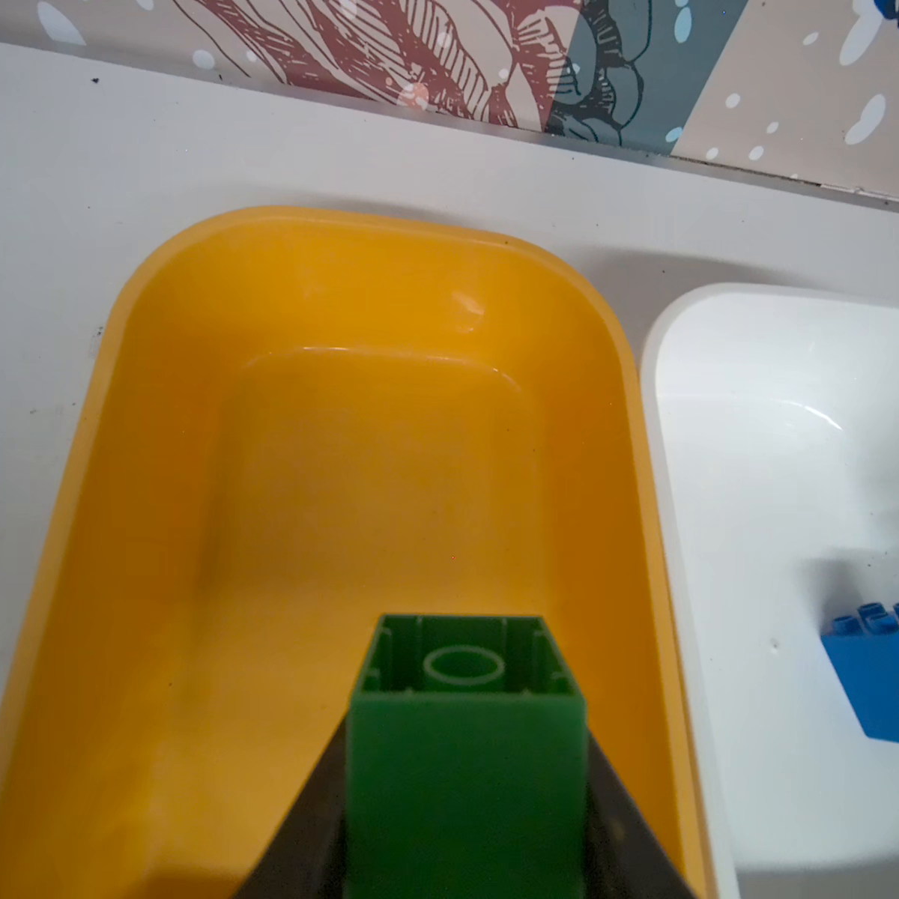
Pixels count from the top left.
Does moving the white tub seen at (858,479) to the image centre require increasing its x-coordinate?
No.
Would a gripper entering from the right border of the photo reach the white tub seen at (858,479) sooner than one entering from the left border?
Yes.
